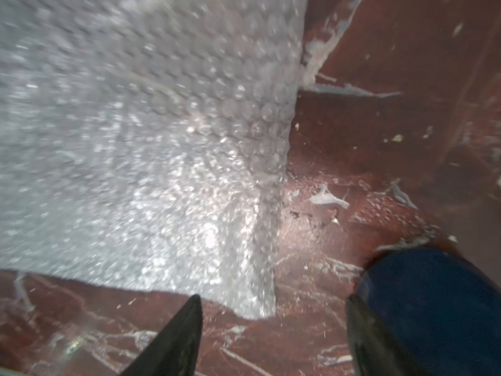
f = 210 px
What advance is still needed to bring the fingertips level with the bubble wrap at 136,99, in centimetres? Something like 7.4cm.
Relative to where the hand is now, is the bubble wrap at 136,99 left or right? Left, I think.
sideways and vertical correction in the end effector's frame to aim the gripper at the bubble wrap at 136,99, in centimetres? The gripper should go 8.5cm to the left and 7.4cm up.
